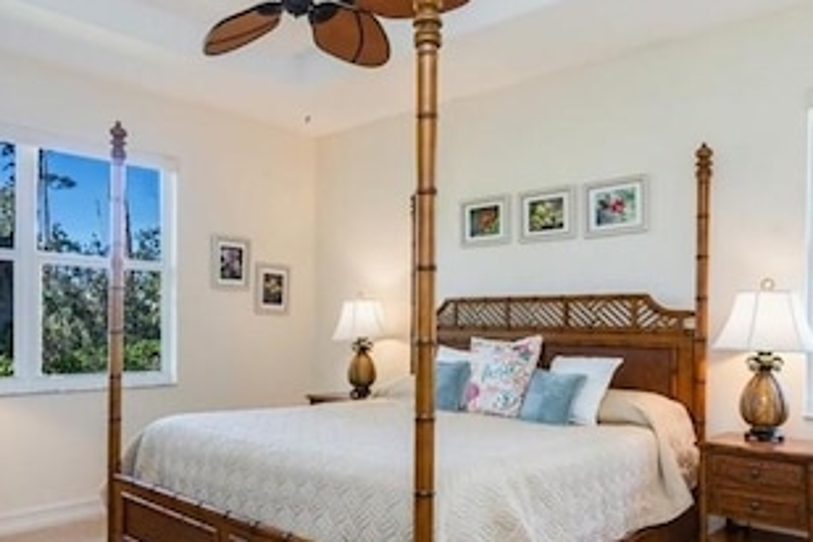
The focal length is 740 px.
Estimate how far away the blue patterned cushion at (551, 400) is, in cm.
377.5
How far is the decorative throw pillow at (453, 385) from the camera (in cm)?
428.1
